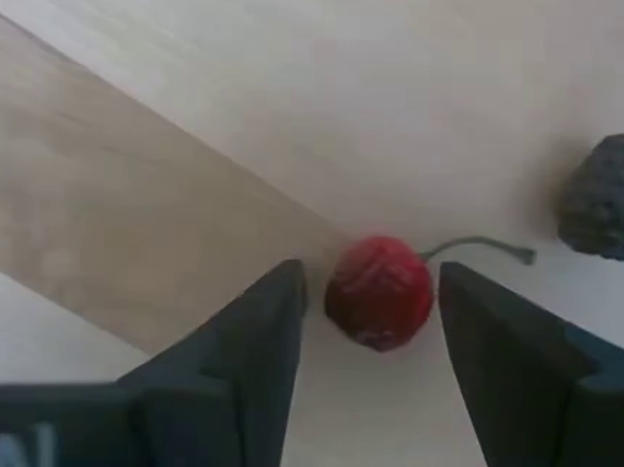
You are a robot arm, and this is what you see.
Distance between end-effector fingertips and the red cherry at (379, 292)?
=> The Euclidean distance from the gripper fingertips to the red cherry at (379, 292) is 1.1 centimeters.
